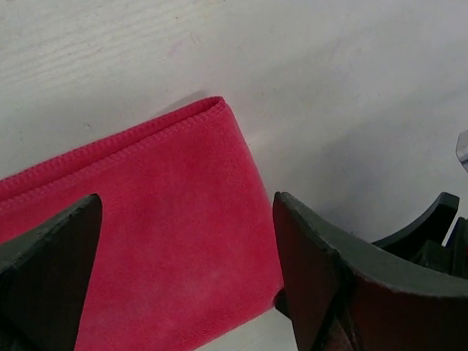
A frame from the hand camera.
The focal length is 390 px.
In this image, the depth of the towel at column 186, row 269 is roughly twenty-six centimetres.
